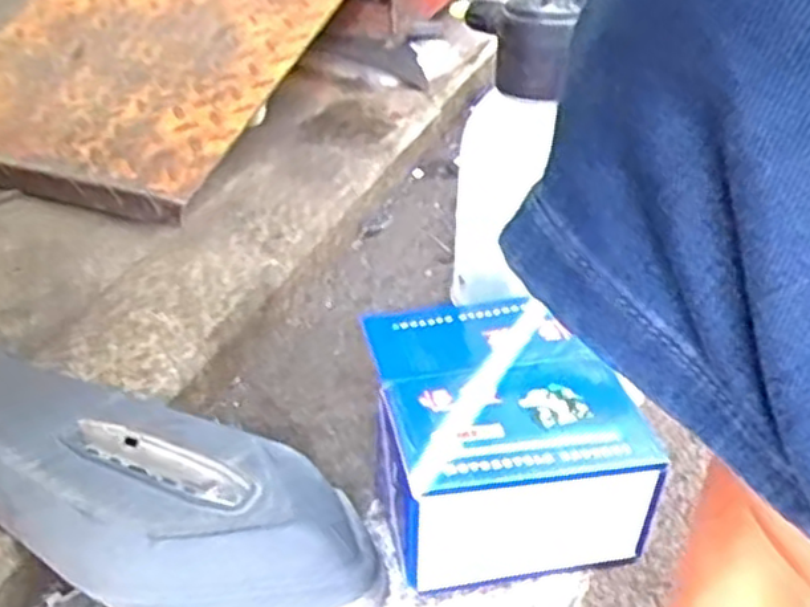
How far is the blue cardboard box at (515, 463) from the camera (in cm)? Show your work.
Endpoints: (379, 456), (669, 458)
Real size ≈ 19.6 cm
Size in the image = sqrt((669 - 379)^2 + (458 - 456)^2) = 290 px
Focal length ≈ 920 px
Depth = focal length * real size / size in the image = 920 * 19.6 / 290 = 62.2 cm
